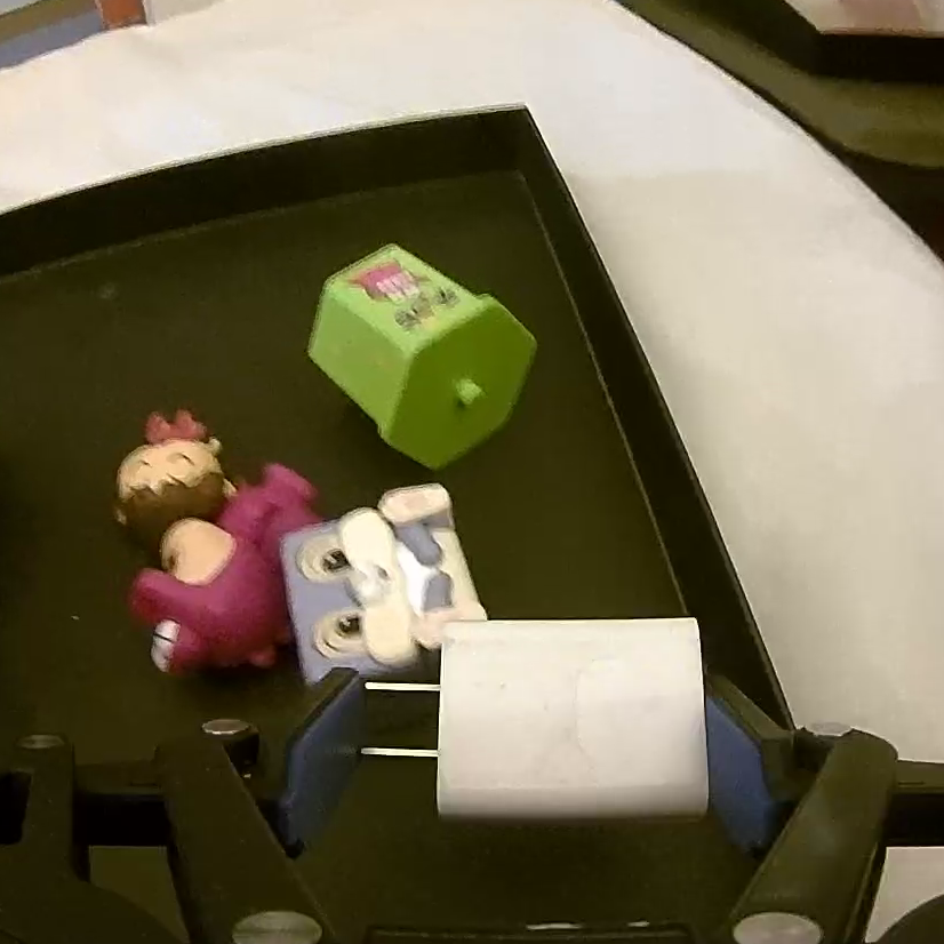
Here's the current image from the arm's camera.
Q1. In a pixel editor, which arrow, right or left, would you hold to drag a marker placed on the green cube toy over to the magenta dinosaur-suit figurine?
A1. left

Q2. If someone accidentally deleted half the image and the magenta dinosaur-suit figurine vanished, which half went, left or right?
A2. left

Q3. In top-left-origin pixel coordinates, would checking whether the y of the magenta dinosaur-suit figurine is below the y of the green cube toy numerically return true?
A3. no

